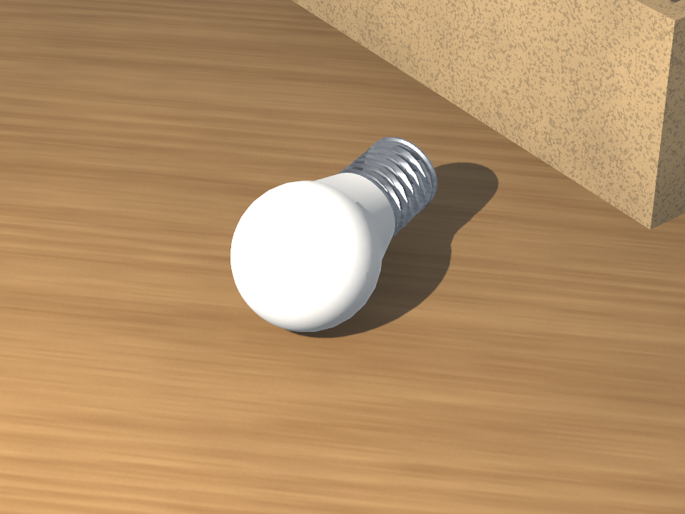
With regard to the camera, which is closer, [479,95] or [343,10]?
[479,95]

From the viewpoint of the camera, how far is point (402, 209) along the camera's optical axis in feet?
1.76

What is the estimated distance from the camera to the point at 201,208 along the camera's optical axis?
1.909 ft

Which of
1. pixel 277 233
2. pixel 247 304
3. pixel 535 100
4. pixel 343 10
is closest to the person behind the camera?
pixel 277 233

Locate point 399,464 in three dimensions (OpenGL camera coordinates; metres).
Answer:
(0.015, -0.056, -0.482)

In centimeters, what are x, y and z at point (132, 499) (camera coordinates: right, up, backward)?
(-5.5, -6.4, -47.1)

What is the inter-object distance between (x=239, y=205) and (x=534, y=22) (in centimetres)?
11.3

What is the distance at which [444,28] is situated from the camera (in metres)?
0.62

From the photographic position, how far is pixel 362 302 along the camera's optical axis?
0.52m

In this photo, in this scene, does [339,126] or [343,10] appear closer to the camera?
[339,126]

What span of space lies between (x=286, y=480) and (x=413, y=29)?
0.22m

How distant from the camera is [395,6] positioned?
64.3 cm

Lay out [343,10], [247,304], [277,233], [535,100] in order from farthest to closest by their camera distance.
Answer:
[343,10]
[535,100]
[247,304]
[277,233]

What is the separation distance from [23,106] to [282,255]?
0.568 feet

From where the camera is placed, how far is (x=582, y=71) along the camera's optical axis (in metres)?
0.57

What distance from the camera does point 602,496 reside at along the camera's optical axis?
1.547 ft

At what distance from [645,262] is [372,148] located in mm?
92

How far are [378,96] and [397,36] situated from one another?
0.03 metres

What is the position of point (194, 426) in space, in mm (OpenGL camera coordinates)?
(-41, -47, -495)

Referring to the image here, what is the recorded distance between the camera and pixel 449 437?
49.0 cm

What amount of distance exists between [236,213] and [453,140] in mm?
85

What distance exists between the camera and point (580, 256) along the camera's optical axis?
559 millimetres

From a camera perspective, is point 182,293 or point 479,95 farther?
point 479,95
